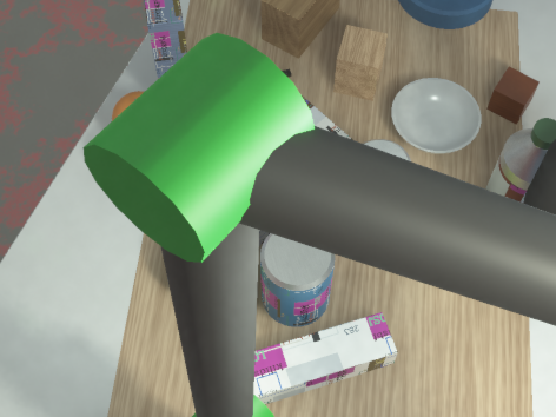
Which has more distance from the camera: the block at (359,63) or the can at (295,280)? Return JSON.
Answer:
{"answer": "block"}
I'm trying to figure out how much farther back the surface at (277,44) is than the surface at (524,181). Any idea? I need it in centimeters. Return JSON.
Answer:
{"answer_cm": 21.3}
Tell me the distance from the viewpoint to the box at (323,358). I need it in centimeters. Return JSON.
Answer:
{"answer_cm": 89.6}
